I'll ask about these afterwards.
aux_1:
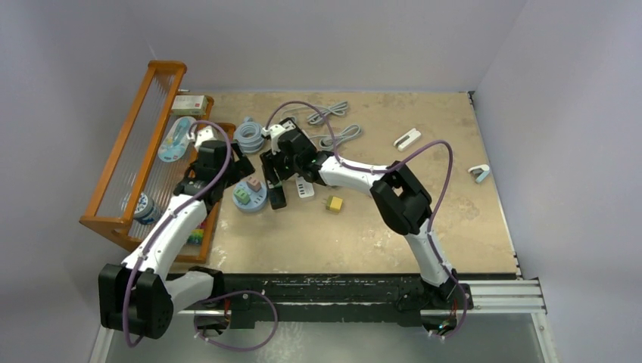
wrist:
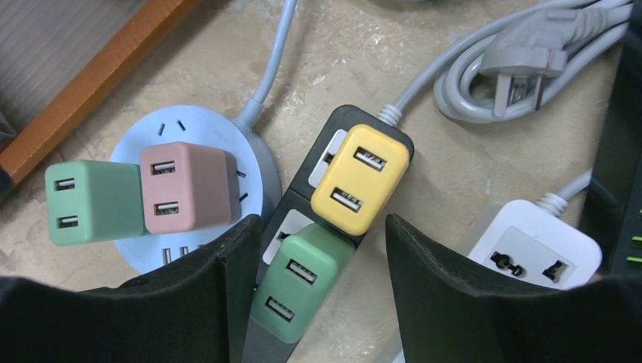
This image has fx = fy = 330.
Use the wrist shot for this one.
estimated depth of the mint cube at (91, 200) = 15.3cm
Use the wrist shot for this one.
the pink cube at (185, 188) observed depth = 14.2cm
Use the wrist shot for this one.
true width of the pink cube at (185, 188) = 4.6cm
